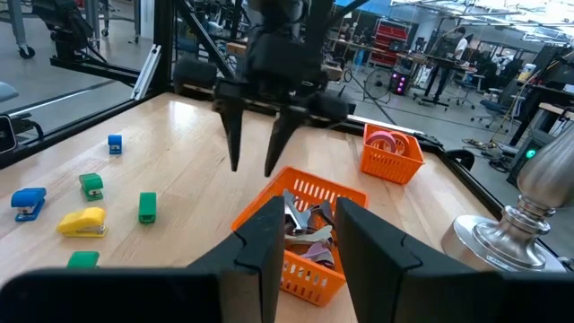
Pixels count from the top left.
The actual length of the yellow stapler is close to 38 mm.
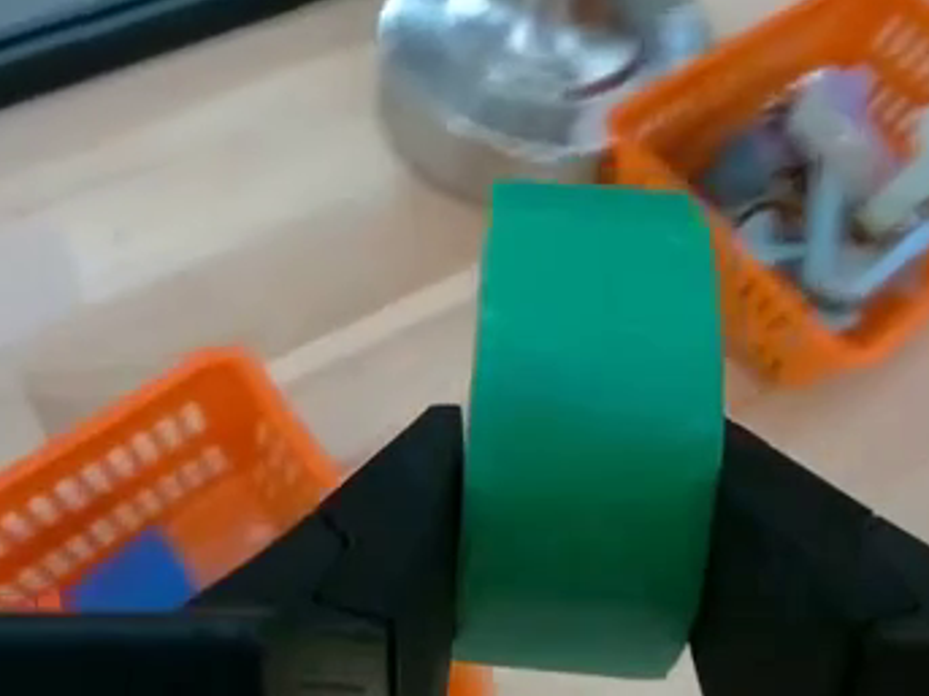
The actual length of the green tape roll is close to 52 mm.
